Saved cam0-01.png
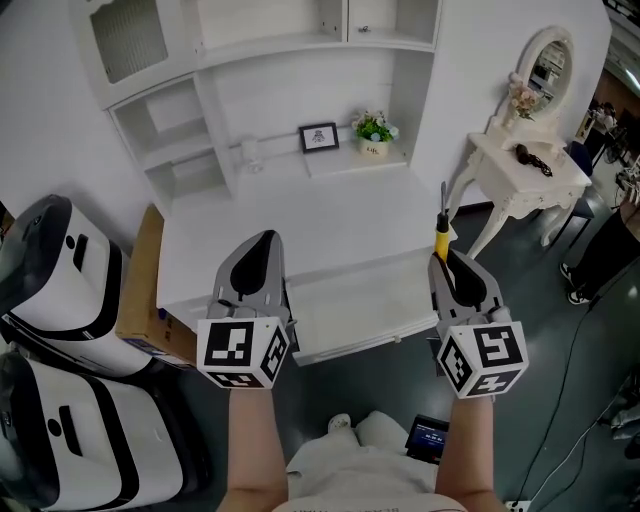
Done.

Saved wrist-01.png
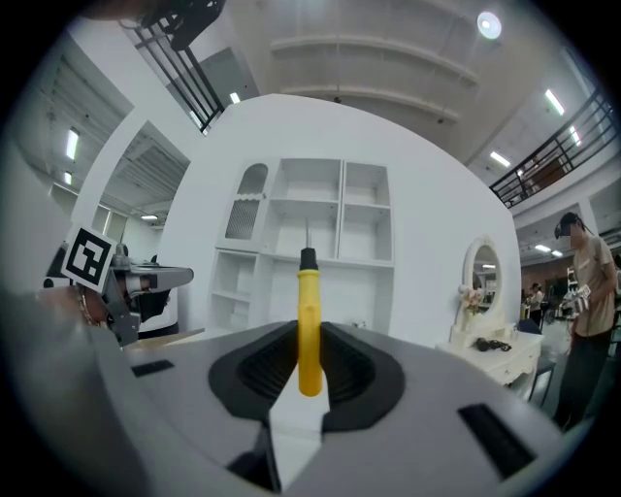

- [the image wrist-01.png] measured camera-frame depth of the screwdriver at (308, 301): 4.3 inches
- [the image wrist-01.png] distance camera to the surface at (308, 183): 42.4 inches
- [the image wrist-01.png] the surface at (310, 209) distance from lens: 34.3 inches
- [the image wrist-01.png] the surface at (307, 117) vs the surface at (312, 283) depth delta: 45.8 inches
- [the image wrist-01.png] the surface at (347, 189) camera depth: 41.0 inches
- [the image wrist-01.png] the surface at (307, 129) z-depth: 48.0 inches
